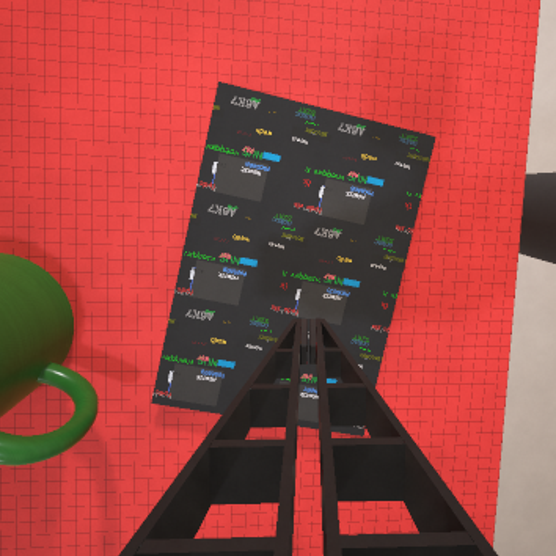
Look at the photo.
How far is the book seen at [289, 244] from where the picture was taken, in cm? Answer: It's roughly 21.3 cm from the lens.
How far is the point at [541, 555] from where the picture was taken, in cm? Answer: It's roughly 107.2 cm from the lens.
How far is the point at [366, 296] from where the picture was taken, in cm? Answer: It's roughly 21.9 cm from the lens.
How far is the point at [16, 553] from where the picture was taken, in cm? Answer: It's roughly 27.2 cm from the lens.
